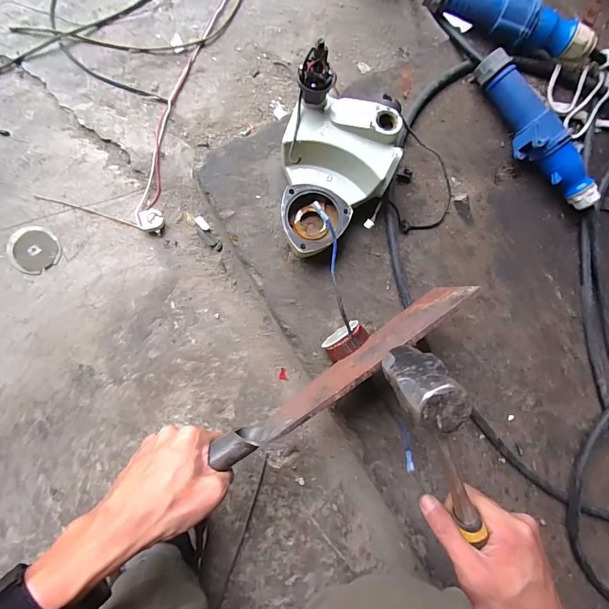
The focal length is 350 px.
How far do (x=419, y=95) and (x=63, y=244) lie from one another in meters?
0.503

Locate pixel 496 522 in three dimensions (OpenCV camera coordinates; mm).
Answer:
(155, 177, 282)

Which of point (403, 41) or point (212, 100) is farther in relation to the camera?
point (403, 41)

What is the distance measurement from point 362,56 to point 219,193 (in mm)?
322

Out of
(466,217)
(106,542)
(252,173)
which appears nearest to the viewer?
(106,542)

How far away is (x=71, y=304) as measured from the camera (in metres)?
0.427

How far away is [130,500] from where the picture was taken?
0.280m

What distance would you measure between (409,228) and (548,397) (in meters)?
0.308

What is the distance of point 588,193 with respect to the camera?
47.1 cm

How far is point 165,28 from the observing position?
1.529 feet

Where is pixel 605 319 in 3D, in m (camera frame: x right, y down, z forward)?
(0.438, 0.022, 0.506)

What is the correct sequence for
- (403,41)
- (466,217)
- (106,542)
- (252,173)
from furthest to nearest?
(403,41), (466,217), (252,173), (106,542)

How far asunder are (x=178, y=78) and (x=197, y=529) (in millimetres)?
572

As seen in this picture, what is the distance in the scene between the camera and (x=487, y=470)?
18.19 inches

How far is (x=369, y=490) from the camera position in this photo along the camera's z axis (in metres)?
0.478

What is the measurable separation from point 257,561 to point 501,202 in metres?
0.594

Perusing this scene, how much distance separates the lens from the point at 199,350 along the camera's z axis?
0.453 metres

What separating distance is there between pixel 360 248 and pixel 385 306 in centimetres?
8.1

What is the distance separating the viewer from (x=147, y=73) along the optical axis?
45.9cm

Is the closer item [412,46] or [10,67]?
[10,67]

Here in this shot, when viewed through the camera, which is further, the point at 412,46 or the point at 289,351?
the point at 412,46

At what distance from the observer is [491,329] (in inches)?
18.84

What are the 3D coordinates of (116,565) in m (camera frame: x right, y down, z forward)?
(-0.136, 0.189, 0.251)
